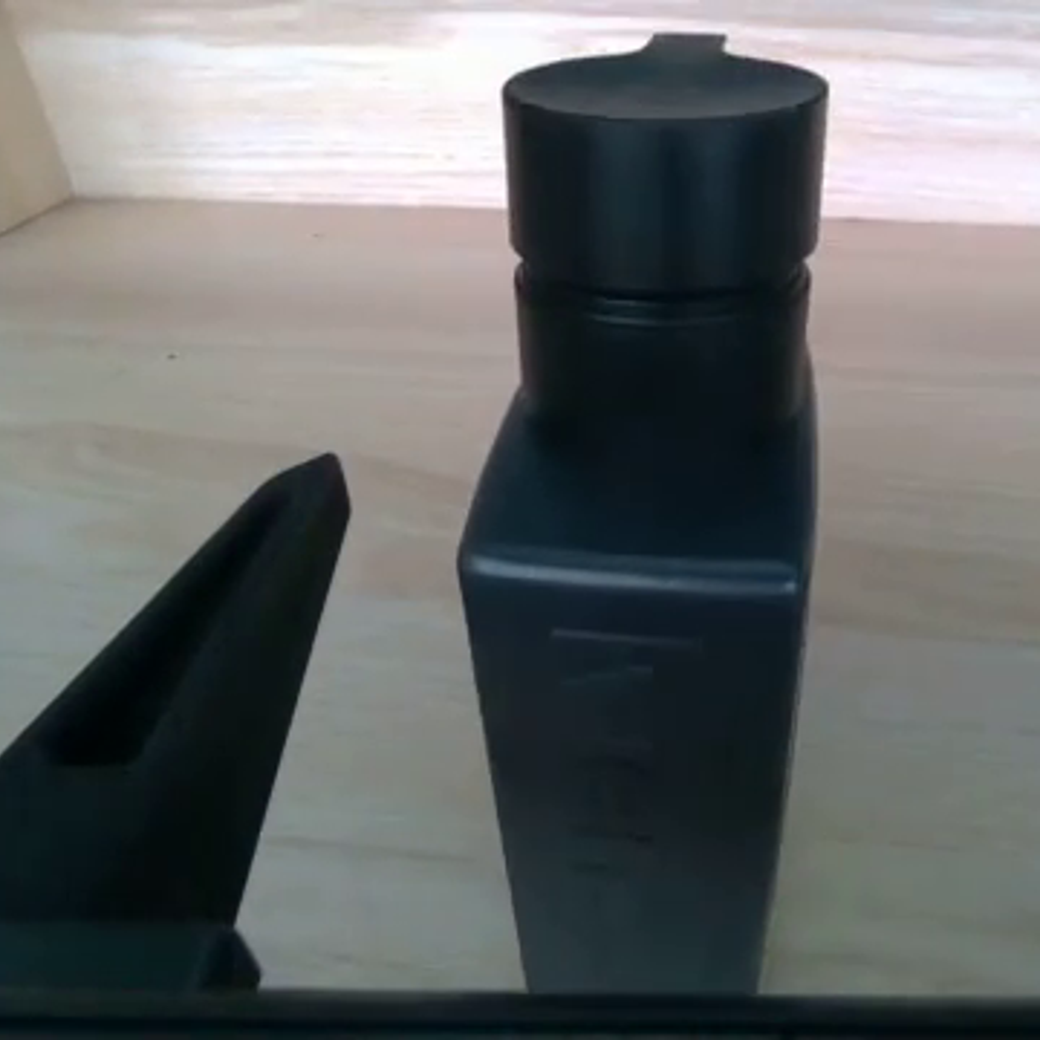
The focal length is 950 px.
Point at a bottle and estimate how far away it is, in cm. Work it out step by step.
Position in the image: (654, 694)
Endpoints: (471, 506), (811, 524)
Size in the image = sqrt((811 - 471)**2 + (524 - 506)**2) = 340 px
True size ~ 3.2 cm
Distance = focal length * true size / size in the image = 950 * 3.2 / 340 = 8.9 cm
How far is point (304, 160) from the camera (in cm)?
44.7
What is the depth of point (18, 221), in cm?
45.3
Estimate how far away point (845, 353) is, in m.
0.337
